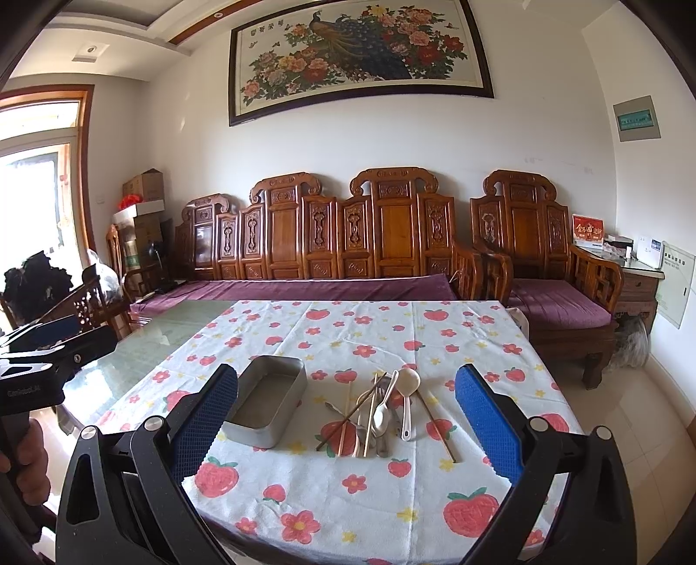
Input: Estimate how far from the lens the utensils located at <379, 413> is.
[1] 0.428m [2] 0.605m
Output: 1
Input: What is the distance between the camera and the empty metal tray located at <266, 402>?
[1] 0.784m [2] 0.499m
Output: 2
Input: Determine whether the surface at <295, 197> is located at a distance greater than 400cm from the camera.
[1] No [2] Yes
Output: 1
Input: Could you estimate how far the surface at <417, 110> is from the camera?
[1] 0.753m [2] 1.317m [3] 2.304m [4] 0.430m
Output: 2
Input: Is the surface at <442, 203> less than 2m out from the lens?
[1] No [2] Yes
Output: 2
